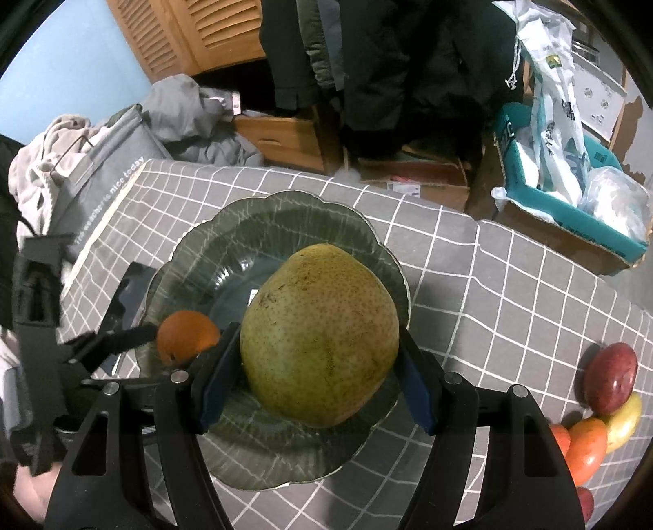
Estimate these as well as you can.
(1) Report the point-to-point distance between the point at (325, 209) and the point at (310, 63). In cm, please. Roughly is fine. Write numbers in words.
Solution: thirty-seven centimetres
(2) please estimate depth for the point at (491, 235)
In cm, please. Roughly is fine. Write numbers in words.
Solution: eighteen centimetres
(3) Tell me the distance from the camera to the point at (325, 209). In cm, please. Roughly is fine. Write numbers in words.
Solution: twenty centimetres
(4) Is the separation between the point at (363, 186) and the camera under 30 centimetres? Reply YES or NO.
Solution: YES
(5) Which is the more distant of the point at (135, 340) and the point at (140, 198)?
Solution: the point at (140, 198)
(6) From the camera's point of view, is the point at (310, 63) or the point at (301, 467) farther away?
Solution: the point at (310, 63)
